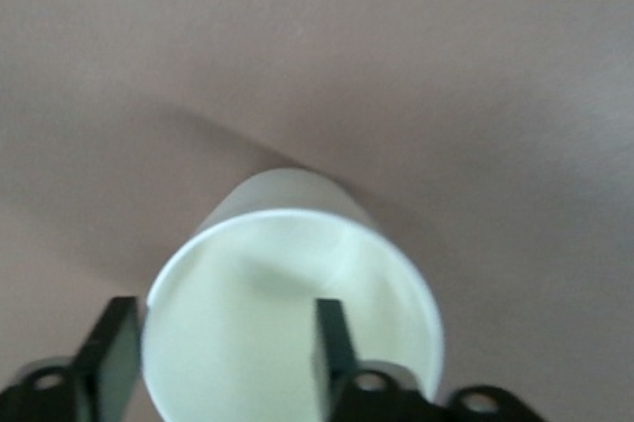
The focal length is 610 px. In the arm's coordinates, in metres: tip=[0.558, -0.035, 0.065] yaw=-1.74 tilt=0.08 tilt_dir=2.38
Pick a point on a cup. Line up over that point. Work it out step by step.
Cup: pixel (285, 242)
Spot straight below the gripper: (244, 253)
Error right in the image ≈ 0.017 m
Error up in the image ≈ 0.004 m
Image right, in the arm's axes = (cos(yaw), sin(yaw)) = (cos(-1.74), sin(-1.74)) = (-0.168, -0.986)
Image up, in the arm's axes = (-sin(yaw), cos(yaw)) = (0.986, -0.168)
Move = error right × image right + error up × image up = 0.017 × (-0.168, -0.986) + 0.004 × (0.986, -0.168) = (0.001, -0.017) m
Target = tip + move = (0.558, -0.035) + (0.001, -0.017) = (0.559, -0.052) m
Distance to move = √(0.001² + (-0.017)²) = 0.017 m
Already lined up (within 0.02 m)? 0.017 < 0.02, so yes
